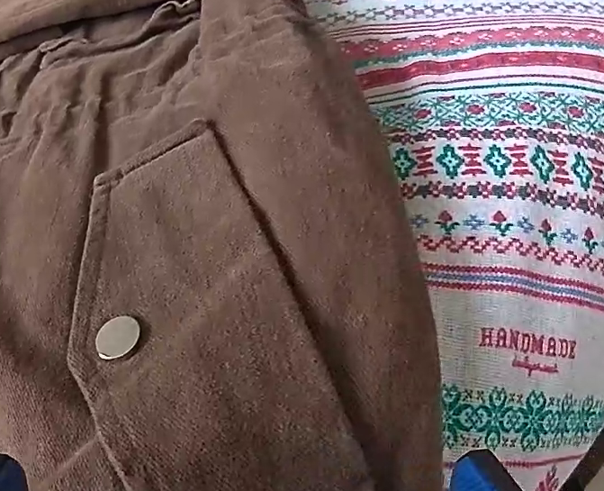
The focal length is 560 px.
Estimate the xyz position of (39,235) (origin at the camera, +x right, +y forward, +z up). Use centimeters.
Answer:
(-9.9, 19.3, 0.5)

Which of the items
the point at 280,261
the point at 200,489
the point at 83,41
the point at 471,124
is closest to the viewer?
the point at 200,489

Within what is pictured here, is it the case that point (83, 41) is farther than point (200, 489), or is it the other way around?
point (83, 41)

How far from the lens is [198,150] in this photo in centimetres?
20.0

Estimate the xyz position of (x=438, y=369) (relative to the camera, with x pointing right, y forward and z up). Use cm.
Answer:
(3.8, 14.5, -3.3)

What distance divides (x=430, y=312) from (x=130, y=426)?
9.0 cm

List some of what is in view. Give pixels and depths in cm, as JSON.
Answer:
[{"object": "flap pocket", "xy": [221, 373], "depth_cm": 14.5}, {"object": "jacket", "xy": [59, 301], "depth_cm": 17.4}]

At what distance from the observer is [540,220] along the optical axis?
0.184 meters

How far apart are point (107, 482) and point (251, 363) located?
51mm

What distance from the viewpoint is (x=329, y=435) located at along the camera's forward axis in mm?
130

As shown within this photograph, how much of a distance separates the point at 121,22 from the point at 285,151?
0.200m

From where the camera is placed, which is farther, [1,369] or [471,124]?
[471,124]

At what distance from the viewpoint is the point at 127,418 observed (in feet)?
0.460

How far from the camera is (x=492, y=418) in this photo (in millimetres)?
155

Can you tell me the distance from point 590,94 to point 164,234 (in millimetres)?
193

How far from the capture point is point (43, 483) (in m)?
0.134

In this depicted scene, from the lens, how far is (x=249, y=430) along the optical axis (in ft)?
0.439

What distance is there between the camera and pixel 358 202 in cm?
17.0
